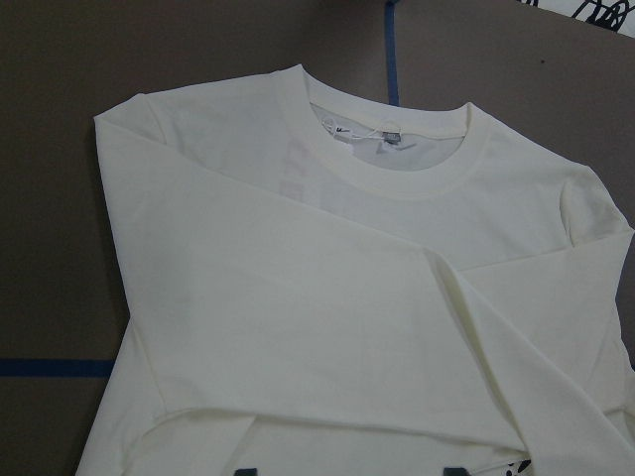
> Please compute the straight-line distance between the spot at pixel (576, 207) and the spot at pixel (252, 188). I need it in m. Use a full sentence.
Measured point to point, the spot at pixel (576, 207) and the spot at pixel (252, 188) are 0.318 metres apart.
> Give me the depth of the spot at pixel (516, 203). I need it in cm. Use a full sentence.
The estimated depth of the spot at pixel (516, 203) from the camera is 42.4 centimetres.
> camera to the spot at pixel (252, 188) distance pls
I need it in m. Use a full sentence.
Along the camera's viewing axis, the spot at pixel (252, 188) is 0.344 metres out.
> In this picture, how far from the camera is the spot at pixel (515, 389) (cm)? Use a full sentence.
The z-distance from the camera to the spot at pixel (515, 389) is 36.1 centimetres.
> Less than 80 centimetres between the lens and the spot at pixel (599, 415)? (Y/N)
Y.
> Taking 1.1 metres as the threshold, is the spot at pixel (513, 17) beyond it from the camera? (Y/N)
N.
